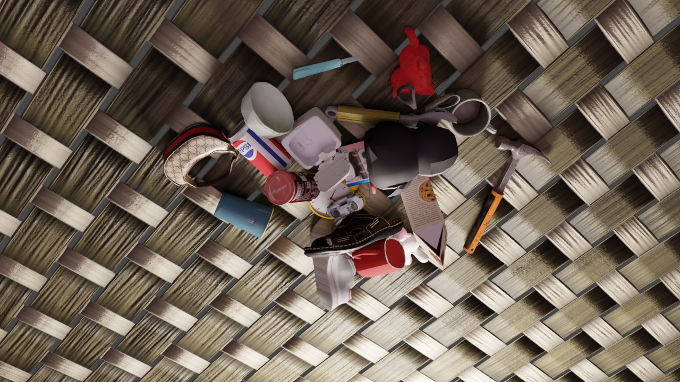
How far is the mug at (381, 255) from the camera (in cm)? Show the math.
Edge pixels: (354, 265), (404, 251)
Real span ≈ 12.5 cm
Apparent span = √((404 - 354)² + (265 - 251)²) = 52 px
Focal length ≈ 490 px
Distance from the camera = focal length × real span / apparent span = 490 × 12.5 / 52 = 117.8 cm
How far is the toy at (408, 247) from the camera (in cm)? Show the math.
Edge pixels: (405, 228), (418, 260)
Real span ≈ 8.8 cm
Apparent span = √((418 - 405)² + (260 - 228)²) = 35 px
Distance from the camera = focal length × real span / apparent span = 490 × 8.8 / 35 = 123.2 cm
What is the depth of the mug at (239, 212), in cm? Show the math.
Edge pixels: (219, 201), (268, 224)
Real span ≈ 12.6 cm
Apparent span = √((268 - 219)² + (224 - 201)²) = 54 px
Distance from the camera = focal length × real span / apparent span = 490 × 12.6 / 54 = 114.3 cm
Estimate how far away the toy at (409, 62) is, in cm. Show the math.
Edge pixels: (412, 28), (416, 93)
Real span ≈ 12.8 cm
Apparent span = √((416 - 412)² + (93 - 28)²) = 65 px
Distance from the camera = focal length × real span / apparent span = 490 × 12.8 / 65 = 96.5 cm
